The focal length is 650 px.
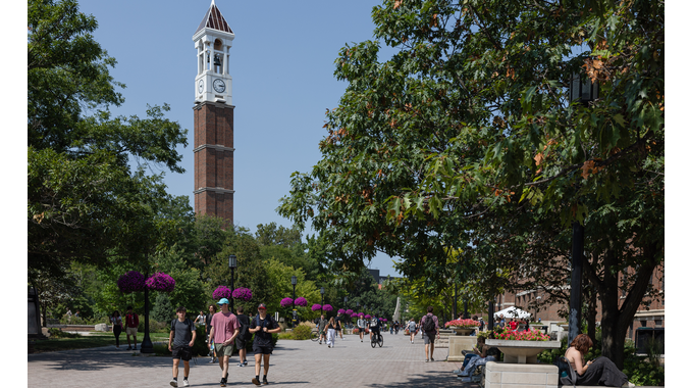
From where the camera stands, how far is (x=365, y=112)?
12.7 meters

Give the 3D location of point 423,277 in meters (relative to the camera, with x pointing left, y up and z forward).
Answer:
(-1.58, -1.66, 13.00)

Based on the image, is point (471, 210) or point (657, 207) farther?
point (471, 210)

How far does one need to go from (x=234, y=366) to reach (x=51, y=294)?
24934 millimetres

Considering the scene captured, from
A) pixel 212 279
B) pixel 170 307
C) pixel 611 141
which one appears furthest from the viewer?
pixel 212 279

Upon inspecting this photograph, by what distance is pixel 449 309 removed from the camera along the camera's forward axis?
2294 inches

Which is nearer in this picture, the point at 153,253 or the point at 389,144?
the point at 389,144

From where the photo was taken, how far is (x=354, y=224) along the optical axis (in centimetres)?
1152

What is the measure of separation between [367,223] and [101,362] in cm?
1212

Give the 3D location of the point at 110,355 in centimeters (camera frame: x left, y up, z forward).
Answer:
(800, -553, 2233)

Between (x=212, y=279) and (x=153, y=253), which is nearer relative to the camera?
(x=153, y=253)

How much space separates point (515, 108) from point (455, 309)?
30923mm

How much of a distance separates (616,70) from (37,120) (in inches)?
749

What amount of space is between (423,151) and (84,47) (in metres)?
12.8

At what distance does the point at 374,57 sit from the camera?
1350 cm

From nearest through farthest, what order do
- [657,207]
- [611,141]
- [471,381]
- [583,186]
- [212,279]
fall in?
[611,141], [583,186], [657,207], [471,381], [212,279]

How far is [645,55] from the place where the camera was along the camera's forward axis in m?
5.60

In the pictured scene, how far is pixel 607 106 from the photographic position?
21.3 ft

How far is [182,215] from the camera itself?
256 feet

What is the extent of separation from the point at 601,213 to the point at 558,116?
4.85m

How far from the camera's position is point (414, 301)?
5490 cm

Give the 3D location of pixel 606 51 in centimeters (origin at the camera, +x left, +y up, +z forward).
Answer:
(-334, 181, 828)

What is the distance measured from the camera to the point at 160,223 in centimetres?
2135
